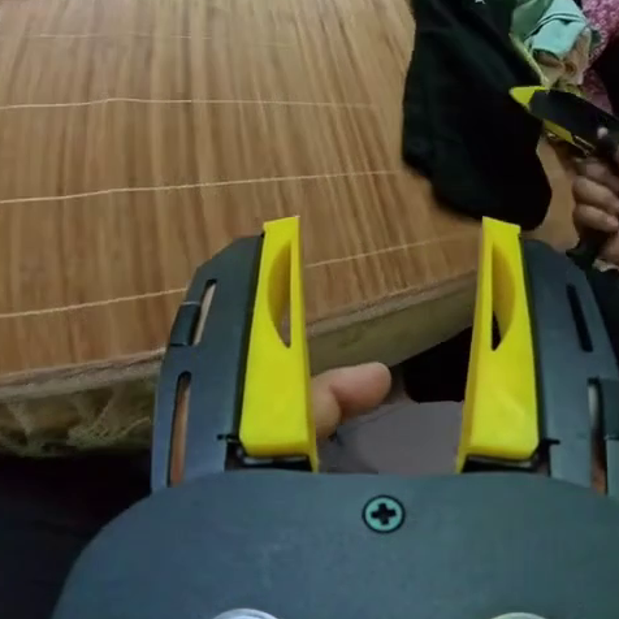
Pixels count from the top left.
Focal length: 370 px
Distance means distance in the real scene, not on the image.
### How far is point [565, 290] to point [566, 63]? Roughly is fine.
585mm

### For this image, determine the depth of point [66, 147]. Roughly is fine.
195mm

### I'm trying to figure out if point [397, 69] or point [319, 98] is closer to the camera. Which?
point [319, 98]

